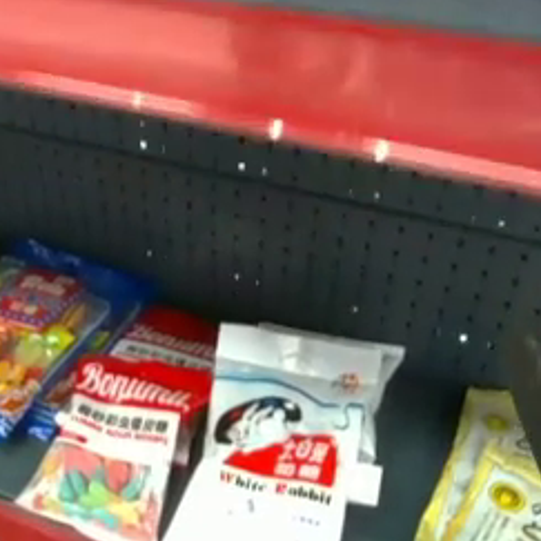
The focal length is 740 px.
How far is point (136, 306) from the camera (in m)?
0.76
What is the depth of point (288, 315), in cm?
73.0
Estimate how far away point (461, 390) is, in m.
0.69
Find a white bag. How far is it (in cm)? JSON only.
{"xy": [283, 457], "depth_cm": 58.2}
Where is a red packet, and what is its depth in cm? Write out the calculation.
Pixel: (119, 430)
Endpoints: (59, 428), (173, 465)
Size in pixels = √((173 - 59)² + (465 - 428)²) = 120 px
Actual size ≈ 10.2 cm
Depth = focal length × actual size / size in pixels = 740 × 10.2 / 120 = 62.9 cm
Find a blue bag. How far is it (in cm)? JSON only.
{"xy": [21, 341], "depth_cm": 70.1}
